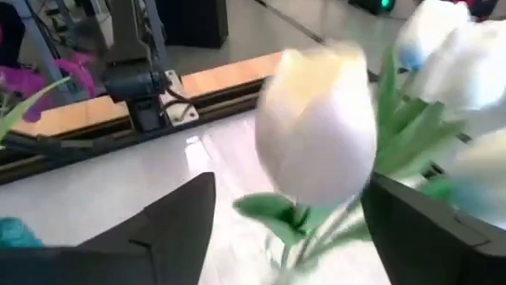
If you traced a finger across the picture starting from its right side, would it hit the white tulip seen at <315, 134> after the blue vase seen at <9, 233>?
No.
If the camera turned away from the blue vase seen at <9, 233> by mistake, from which edge of the view would the blue vase seen at <9, 233> leave, right or left?
Left.
